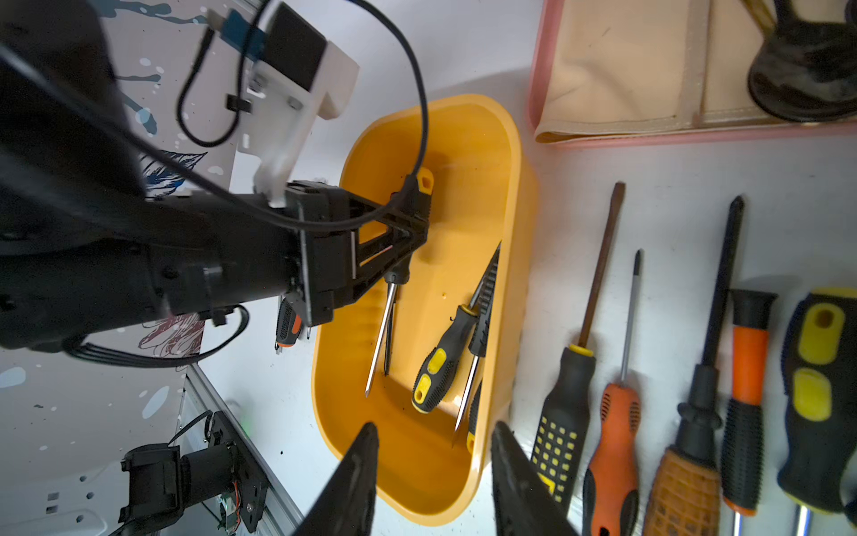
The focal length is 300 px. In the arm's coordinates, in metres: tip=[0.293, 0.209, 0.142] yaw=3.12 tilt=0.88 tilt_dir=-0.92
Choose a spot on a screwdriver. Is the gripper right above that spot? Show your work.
Screwdriver: at (611, 494)
Where the gripper would land: (551, 380)
Error right in the picture: about 0.033 m
Error up in the picture: about -0.047 m
Picture right, in the arm's axes = (cos(yaw), sin(yaw)) = (cos(3.12), sin(3.12)) = (-1.000, 0.022)
Picture up, in the arm's axes = (-sin(yaw), cos(yaw)) = (-0.022, -1.000)
Move = error right * picture right + error up * picture up = 0.033 * (-1.000, 0.022) + (-0.047) * (-0.022, -1.000) = (-0.032, 0.048) m
Target = tip + move = (0.293, 0.209) + (-0.032, 0.048) = (0.261, 0.257) m
Length of the move = sqrt((-0.032)^2 + 0.048^2) = 0.058 m
Lined up (within 0.02 m)? 0.058 >= 0.02, so no
